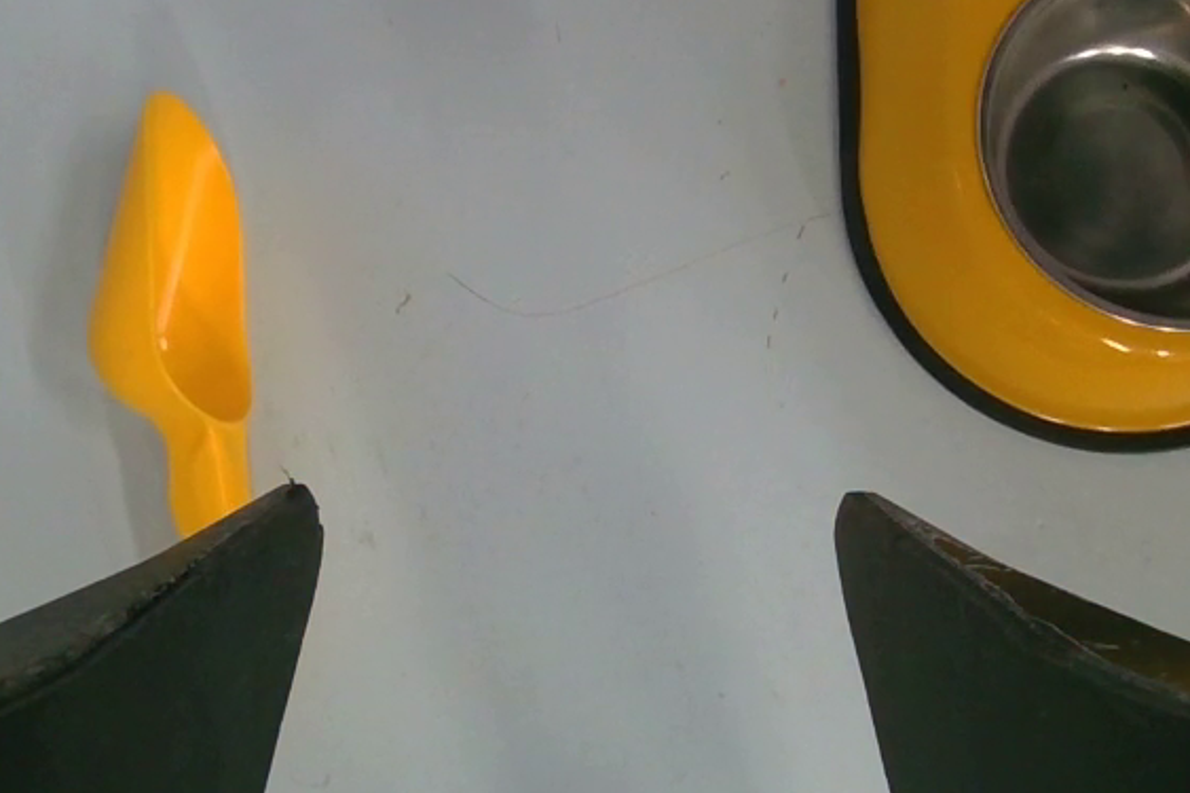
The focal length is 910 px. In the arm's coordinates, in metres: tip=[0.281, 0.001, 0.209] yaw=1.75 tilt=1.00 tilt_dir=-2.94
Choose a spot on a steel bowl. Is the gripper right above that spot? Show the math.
Steel bowl: pixel (1178, 91)
Going straight down, the gripper lands at: (599, 510)
Gap right in the picture ≈ 0.224 m
Gap up in the picture ≈ 0.158 m
Picture right, in the arm's axes = (cos(yaw), sin(yaw)) = (cos(1.75), sin(1.75)) = (-0.178, 0.984)
Picture up, in the arm's axes = (-sin(yaw), cos(yaw)) = (-0.984, -0.178)
Move = gap right · picture right + gap up · picture up = 0.224 · (-0.178, 0.984) + 0.158 · (-0.984, -0.178) = (-0.195, 0.192) m
Goal = tip + move = (0.281, 0.001) + (-0.195, 0.192) = (0.086, 0.193) m
Distance to move = √((-0.195)² + 0.192²) = 0.274 m
Lined up (within 0.02 m)? 0.274 ≥ 0.02, so no
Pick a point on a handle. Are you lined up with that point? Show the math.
Handle: pixel (206, 451)
Going straight down, the gripper lands at: (599, 510)
Gap right in the picture ≈ -0.135 m
Gap up in the picture ≈ 0.021 m
Picture right, in the arm's axes = (cos(yaw), sin(yaw)) = (cos(1.75), sin(1.75)) = (-0.178, 0.984)
Picture up, in the arm's axes = (-sin(yaw), cos(yaw)) = (-0.984, -0.178)
Move = gap right · picture right + gap up · picture up = -0.135 · (-0.178, 0.984) + 0.021 · (-0.984, -0.178) = (0.003, -0.137) m
Goal = tip + move = (0.281, 0.001) + (0.003, -0.137) = (0.284, -0.136) m
Distance to move = √(0.003² + (-0.137)²) = 0.137 m
Lined up (within 0.02 m)? 0.137 ≥ 0.02, so no
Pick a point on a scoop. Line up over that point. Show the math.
Scoop: pixel (170, 309)
Going straight down, the gripper lands at: (599, 510)
Gap right in the picture ≈ -0.148 m
Gap up in the picture ≈ 0.070 m
Picture right, in the arm's axes = (cos(yaw), sin(yaw)) = (cos(1.75), sin(1.75)) = (-0.178, 0.984)
Picture up, in the arm's axes = (-sin(yaw), cos(yaw)) = (-0.984, -0.178)
Move = gap right · picture right + gap up · picture up = -0.148 · (-0.178, 0.984) + 0.070 · (-0.984, -0.178) = (-0.043, -0.158) m
Goal = tip + move = (0.281, 0.001) + (-0.043, -0.158) = (0.238, -0.157) m
Distance to move = √((-0.043)² + (-0.158)²) = 0.164 m
Lined up before the move (within 0.02 m)? 0.164 ≥ 0.02, so no
